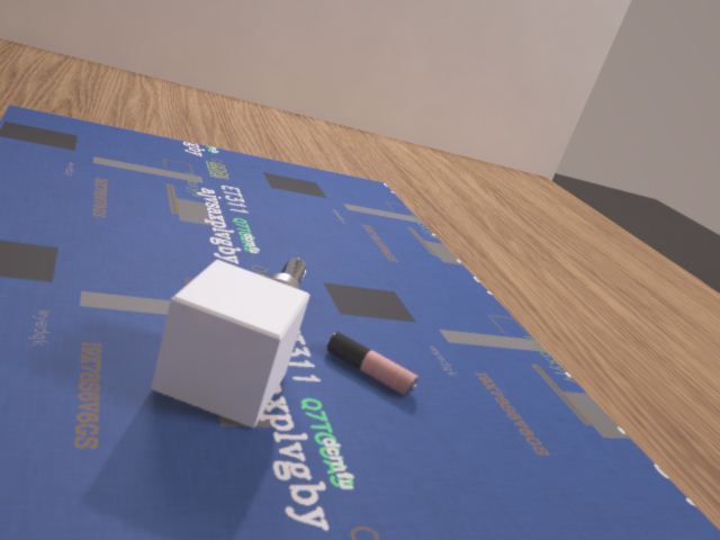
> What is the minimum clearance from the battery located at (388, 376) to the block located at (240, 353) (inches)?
1.2 inches
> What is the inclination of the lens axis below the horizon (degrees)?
22°
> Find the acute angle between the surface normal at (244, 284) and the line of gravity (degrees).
0°
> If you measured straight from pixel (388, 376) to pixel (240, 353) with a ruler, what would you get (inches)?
3.3 inches
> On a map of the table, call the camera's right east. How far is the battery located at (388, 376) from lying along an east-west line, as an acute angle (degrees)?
29°
